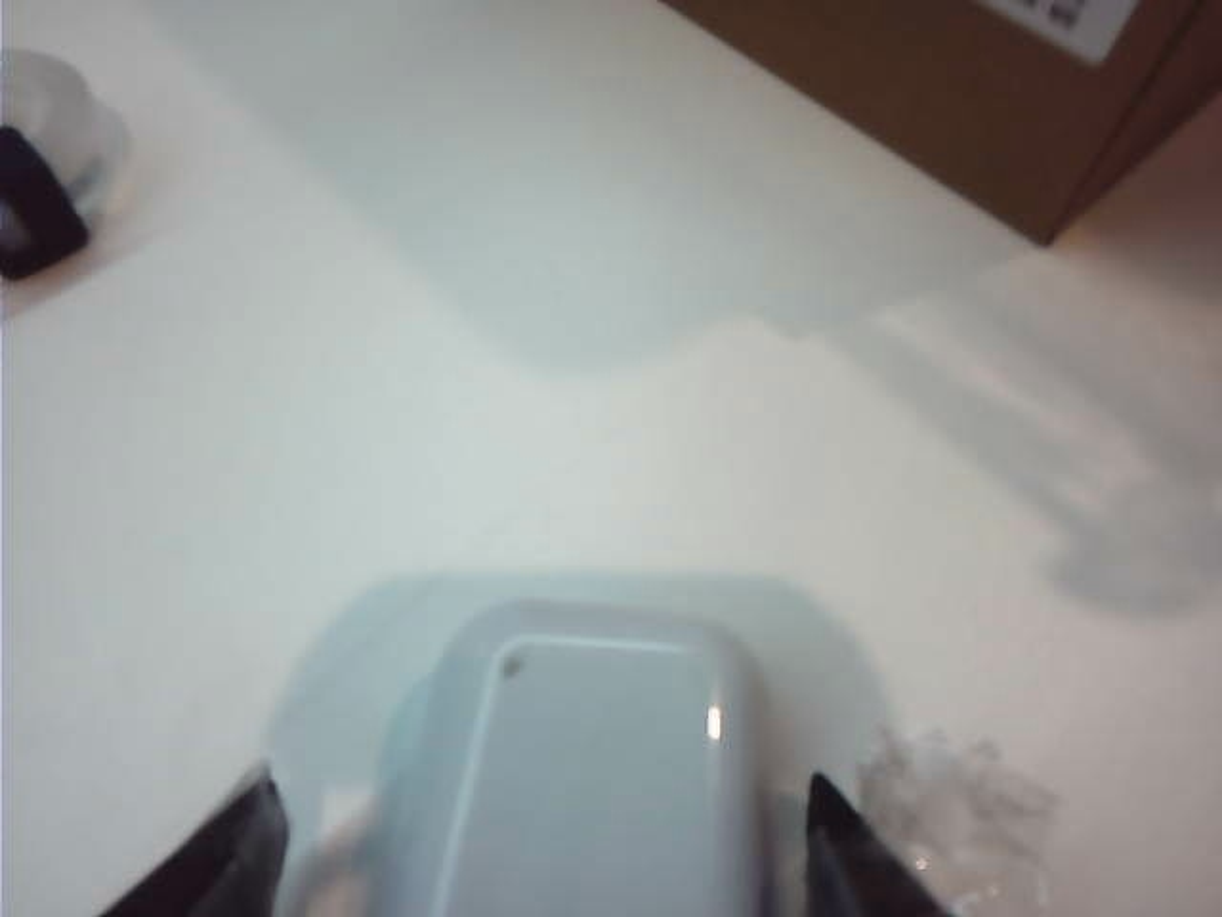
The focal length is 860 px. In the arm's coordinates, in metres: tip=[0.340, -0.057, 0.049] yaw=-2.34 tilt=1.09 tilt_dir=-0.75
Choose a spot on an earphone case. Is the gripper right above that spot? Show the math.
Earphone case: at (583, 774)
Where the gripper would land: (543, 810)
Error right in the image ≈ 0.004 m
Error up in the image ≈ 0.004 m
Image right, in the arm's axes = (cos(yaw), sin(yaw)) = (cos(-2.34), sin(-2.34)) = (-0.696, -0.718)
Image up, in the arm's axes = (-sin(yaw), cos(yaw)) = (0.718, -0.696)
Move = error right × image right + error up × image up = 0.004 × (-0.696, -0.718) + 0.004 × (0.718, -0.696) = (0.000, -0.006) m
New position = tip + move = (0.340, -0.057) + (0.000, -0.006) = (0.340, -0.063) m
Distance to move = √(0.000² + (-0.006)²) = 0.006 m
Lined up (within 0.02 m)? 0.006 < 0.02, so yes
